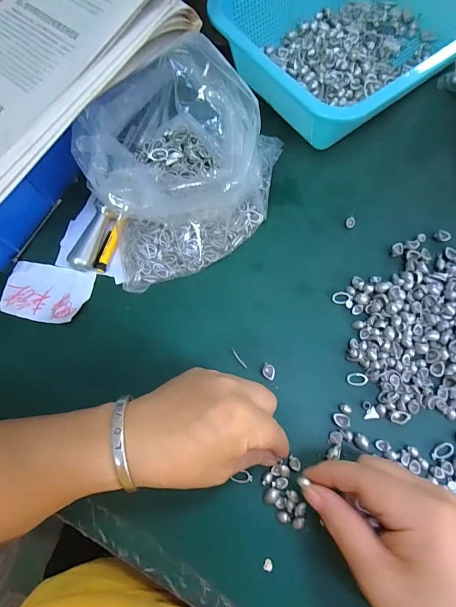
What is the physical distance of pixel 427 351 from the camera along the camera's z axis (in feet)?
0.919

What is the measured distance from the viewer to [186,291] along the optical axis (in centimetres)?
30.7

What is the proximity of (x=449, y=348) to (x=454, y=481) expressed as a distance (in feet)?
0.324

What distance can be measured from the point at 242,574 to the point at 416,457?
15.3 cm

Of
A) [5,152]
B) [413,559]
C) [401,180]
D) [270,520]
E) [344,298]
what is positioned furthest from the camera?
[401,180]

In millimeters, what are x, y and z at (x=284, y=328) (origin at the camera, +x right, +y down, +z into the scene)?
(48, 21, 291)

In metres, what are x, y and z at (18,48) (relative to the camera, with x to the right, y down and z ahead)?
(-0.152, -0.185, 0.249)

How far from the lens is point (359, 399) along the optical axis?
27.4 cm

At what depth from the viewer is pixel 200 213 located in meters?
0.296

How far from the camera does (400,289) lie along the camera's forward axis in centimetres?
29.6

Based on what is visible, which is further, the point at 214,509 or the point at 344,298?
the point at 344,298

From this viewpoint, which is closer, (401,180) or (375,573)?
(375,573)

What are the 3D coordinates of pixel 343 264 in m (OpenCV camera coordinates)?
(0.105, -0.035, 0.311)

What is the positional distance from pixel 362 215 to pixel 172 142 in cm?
18.9

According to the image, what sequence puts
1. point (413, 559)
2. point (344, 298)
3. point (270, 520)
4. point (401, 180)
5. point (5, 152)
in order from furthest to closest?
point (401, 180), point (344, 298), point (270, 520), point (5, 152), point (413, 559)

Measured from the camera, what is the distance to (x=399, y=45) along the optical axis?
375 millimetres

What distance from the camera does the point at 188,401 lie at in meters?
0.215

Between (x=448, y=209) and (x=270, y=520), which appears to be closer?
(x=270, y=520)

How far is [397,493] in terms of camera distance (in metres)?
0.188

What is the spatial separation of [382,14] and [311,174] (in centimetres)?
22.5

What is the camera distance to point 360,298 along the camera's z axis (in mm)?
296

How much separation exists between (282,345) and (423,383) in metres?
0.114

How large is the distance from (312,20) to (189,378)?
41.3 cm
